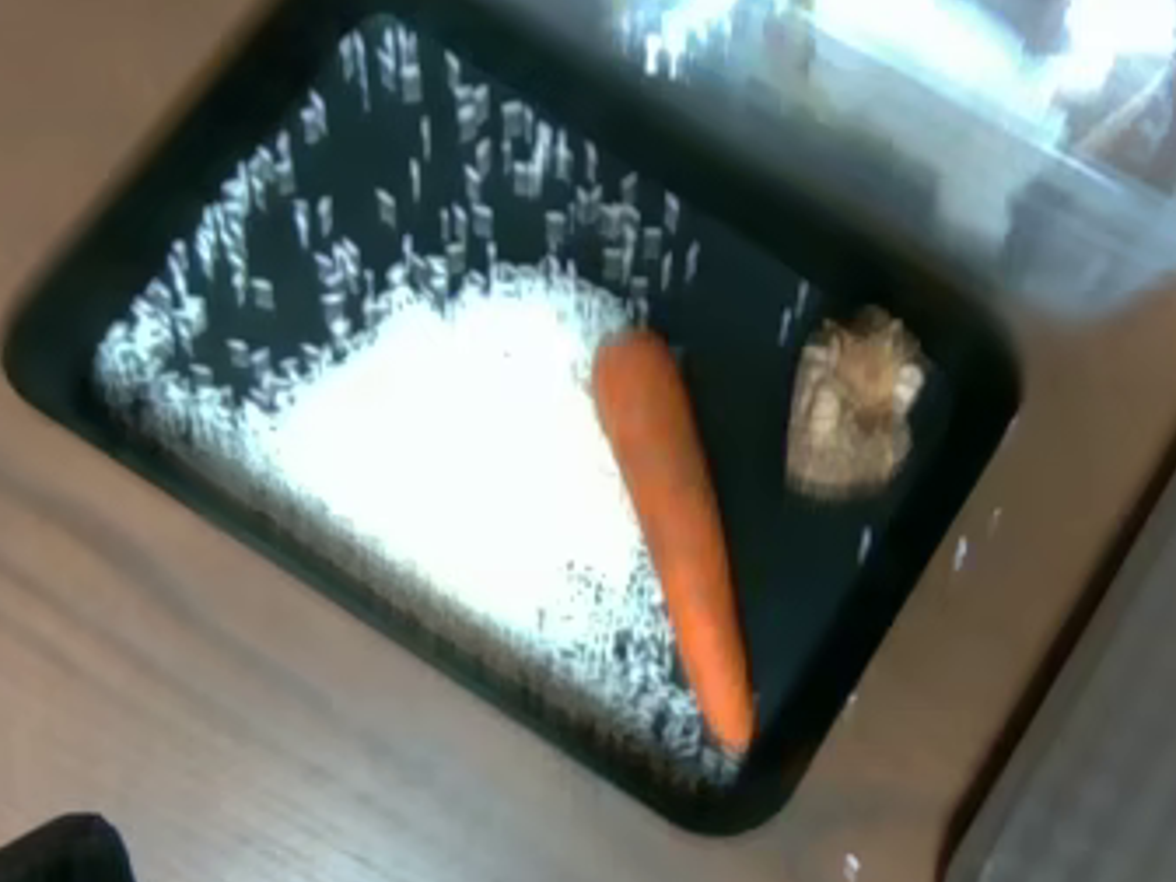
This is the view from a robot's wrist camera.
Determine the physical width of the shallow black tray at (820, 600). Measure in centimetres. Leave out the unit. 19.7
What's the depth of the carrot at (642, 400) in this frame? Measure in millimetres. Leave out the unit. 360
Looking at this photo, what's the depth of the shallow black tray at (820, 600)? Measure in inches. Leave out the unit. 14.9
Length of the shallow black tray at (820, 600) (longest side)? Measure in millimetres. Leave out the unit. 280
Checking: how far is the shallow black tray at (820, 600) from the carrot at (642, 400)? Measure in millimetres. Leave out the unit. 89
